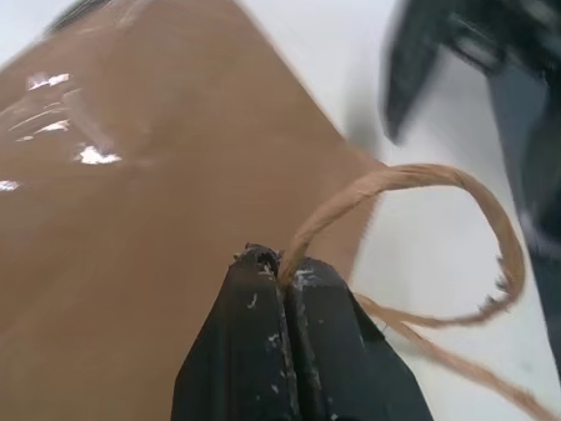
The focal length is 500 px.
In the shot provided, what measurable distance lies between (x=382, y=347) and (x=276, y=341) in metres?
0.01

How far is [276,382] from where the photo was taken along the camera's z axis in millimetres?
59

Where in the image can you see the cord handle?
[422, 208]

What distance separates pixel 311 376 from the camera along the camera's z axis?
0.199 ft

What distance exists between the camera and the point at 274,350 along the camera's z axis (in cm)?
6.3

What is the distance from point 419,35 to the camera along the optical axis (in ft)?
0.62

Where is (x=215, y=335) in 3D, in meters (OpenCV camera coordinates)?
(-0.009, 0.017, 0.068)

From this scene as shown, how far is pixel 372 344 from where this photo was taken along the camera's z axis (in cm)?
6.8

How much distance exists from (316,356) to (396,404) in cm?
1.1

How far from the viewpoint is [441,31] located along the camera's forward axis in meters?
0.19

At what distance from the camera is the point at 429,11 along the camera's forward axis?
0.19 metres

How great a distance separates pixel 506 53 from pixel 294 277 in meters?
0.17

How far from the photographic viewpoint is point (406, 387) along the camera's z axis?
0.06m

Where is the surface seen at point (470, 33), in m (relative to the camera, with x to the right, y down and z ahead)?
(0.073, -0.068, 0.197)
